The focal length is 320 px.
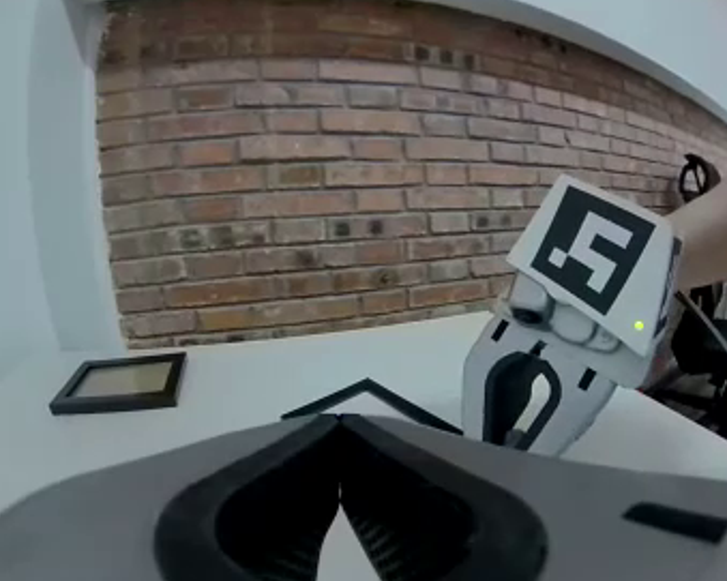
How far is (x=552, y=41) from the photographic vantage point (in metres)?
0.749

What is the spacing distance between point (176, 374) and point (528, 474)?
15.85 inches

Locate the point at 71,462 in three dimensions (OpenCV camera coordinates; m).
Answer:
(-0.259, 0.165, 0.214)

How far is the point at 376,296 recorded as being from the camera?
0.764 metres

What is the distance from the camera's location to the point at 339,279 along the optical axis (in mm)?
727

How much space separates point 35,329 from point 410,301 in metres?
0.765

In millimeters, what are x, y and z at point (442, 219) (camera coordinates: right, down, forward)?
(194, -170, 768)

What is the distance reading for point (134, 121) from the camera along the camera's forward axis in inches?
20.27

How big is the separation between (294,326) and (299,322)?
14 millimetres

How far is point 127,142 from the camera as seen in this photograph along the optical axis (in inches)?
20.55

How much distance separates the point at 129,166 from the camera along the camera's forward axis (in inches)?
21.08

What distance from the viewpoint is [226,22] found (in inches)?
20.22

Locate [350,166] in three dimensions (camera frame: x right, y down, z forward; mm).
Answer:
(-26, -271, 673)

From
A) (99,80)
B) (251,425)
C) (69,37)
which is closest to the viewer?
(251,425)

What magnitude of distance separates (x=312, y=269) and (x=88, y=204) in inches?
19.28

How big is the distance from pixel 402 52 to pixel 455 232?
0.454 m

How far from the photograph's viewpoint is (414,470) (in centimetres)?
7.1

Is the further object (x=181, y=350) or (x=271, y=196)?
(x=271, y=196)

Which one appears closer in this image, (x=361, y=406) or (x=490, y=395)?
(x=490, y=395)

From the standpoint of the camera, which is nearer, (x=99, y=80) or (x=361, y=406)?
(x=361, y=406)

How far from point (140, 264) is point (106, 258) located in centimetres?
7.7

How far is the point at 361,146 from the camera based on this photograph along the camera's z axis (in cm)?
66.9

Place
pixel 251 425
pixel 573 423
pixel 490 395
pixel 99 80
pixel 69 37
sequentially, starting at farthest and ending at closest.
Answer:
pixel 99 80 > pixel 69 37 > pixel 251 425 > pixel 490 395 > pixel 573 423
